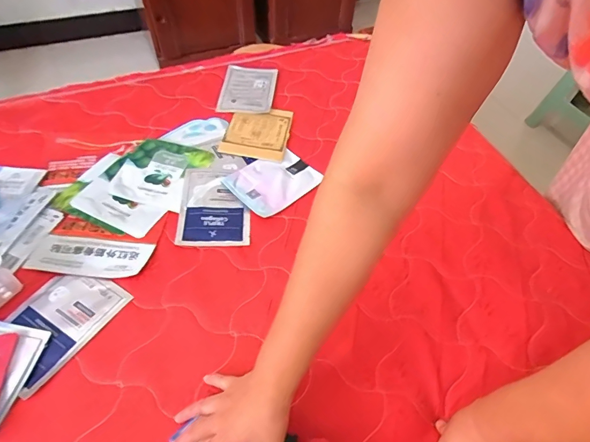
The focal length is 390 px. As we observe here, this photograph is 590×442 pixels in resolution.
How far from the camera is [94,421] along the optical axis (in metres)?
0.49

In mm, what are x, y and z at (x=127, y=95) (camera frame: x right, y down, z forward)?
(-353, -266, 851)

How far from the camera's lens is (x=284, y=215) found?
0.67m

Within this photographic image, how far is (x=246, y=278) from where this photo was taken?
1.996 feet

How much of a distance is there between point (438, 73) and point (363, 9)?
1826 mm

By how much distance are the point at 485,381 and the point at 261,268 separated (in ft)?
1.20

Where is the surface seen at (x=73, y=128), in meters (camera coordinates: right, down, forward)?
(-0.427, -0.179, 0.785)

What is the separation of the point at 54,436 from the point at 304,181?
0.51 meters

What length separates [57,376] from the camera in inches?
20.33

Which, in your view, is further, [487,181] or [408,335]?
[487,181]

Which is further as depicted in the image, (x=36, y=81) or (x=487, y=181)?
(x=36, y=81)

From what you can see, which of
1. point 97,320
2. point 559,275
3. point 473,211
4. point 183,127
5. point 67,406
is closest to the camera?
point 67,406

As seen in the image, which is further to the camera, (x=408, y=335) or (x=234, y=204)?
(x=234, y=204)

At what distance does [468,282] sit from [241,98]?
59.1cm

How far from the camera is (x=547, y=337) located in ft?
1.84

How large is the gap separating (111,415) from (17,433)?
0.10m

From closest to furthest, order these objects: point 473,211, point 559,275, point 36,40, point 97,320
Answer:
1. point 97,320
2. point 559,275
3. point 473,211
4. point 36,40

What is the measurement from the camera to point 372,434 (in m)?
0.50

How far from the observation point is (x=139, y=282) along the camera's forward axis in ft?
1.96

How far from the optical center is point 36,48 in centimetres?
162.0

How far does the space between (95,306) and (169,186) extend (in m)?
0.23

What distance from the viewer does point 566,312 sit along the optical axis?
588 mm

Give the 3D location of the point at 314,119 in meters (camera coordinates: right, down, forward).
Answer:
(0.042, -0.214, 0.819)
